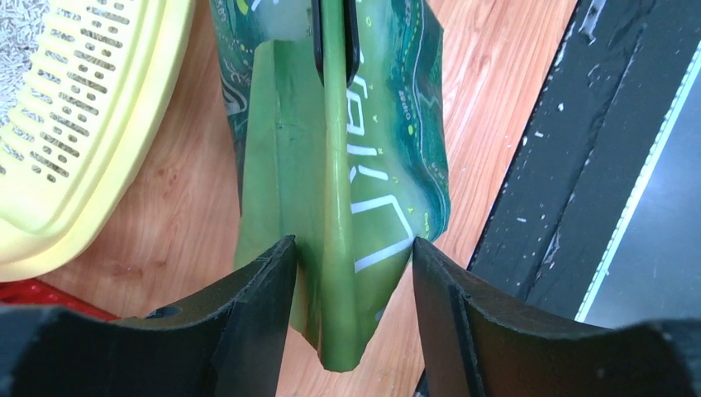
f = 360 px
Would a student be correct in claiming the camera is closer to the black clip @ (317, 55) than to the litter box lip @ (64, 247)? yes
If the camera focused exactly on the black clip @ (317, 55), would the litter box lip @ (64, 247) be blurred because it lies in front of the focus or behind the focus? behind the focus
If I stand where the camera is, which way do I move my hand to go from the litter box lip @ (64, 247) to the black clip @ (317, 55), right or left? right
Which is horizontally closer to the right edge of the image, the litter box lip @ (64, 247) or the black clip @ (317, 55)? the black clip
